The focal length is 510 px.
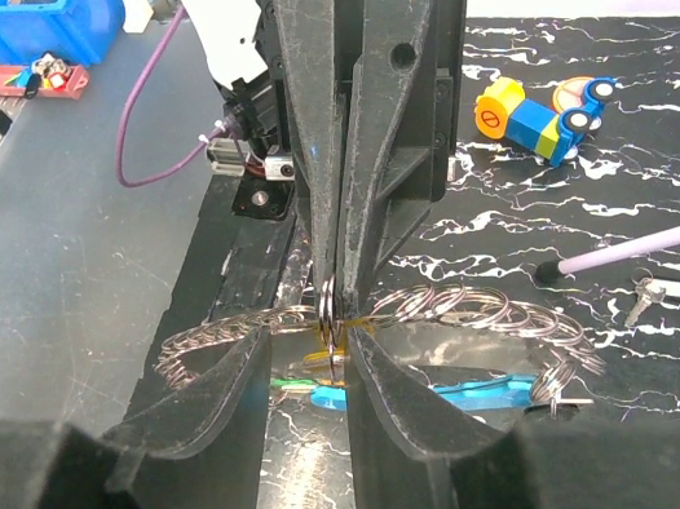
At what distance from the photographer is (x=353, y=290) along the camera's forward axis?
0.476ft

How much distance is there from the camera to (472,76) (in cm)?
65.4

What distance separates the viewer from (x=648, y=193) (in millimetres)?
542

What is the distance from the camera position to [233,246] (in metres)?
0.594

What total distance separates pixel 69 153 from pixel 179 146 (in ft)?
0.577

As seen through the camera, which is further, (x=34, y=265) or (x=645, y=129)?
(x=34, y=265)

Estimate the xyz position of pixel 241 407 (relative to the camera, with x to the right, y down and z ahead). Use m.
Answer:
(-0.018, 0.027, 0.088)

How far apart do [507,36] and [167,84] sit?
480 mm

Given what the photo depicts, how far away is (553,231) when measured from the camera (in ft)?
1.767

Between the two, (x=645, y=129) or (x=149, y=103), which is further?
(x=149, y=103)

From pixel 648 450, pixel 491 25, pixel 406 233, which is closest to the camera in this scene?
pixel 648 450

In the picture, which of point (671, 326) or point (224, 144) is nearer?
point (671, 326)

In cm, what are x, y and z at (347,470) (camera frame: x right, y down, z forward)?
(0.6, 19.9, 46.0)

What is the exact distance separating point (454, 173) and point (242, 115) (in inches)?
9.71

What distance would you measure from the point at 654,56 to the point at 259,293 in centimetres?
54.4

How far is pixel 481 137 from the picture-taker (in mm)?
609

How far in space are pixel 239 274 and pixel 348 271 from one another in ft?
1.466

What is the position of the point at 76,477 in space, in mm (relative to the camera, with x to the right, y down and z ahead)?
(-18, 16, 34)

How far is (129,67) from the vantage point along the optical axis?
2.556ft

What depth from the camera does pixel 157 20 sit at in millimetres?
840

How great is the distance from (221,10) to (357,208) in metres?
0.387

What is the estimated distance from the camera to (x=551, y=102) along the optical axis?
0.615 m

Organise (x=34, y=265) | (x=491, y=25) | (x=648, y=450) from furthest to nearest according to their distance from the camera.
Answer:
1. (x=491, y=25)
2. (x=34, y=265)
3. (x=648, y=450)
